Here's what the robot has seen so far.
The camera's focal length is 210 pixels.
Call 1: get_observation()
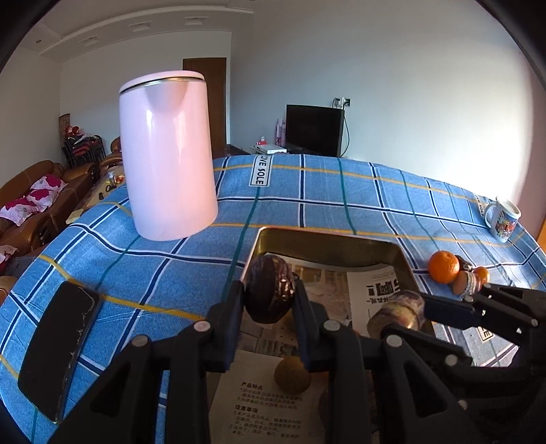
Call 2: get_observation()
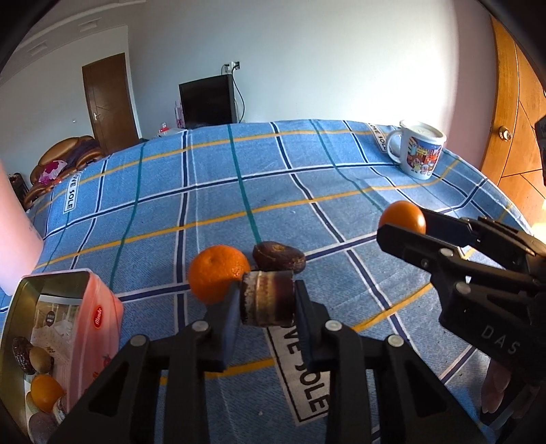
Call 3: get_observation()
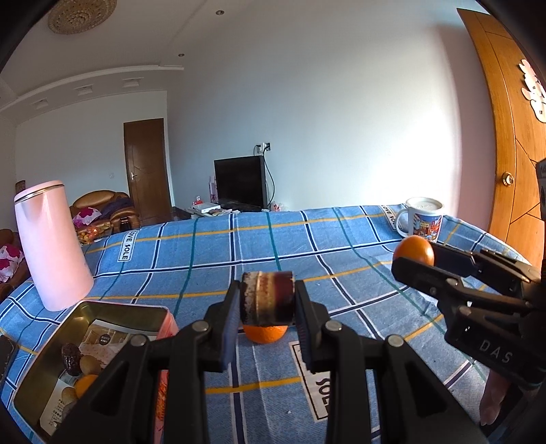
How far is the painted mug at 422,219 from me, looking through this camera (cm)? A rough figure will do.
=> 34 cm
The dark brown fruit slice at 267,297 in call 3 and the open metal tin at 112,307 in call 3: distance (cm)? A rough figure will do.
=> 21 cm
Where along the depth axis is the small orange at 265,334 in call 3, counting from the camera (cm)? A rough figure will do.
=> 19 cm
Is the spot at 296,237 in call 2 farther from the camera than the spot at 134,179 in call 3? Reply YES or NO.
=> NO
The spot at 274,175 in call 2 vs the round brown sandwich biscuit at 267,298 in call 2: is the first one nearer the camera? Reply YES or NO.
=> NO
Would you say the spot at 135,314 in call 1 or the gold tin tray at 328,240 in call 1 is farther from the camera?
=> The gold tin tray at 328,240 in call 1
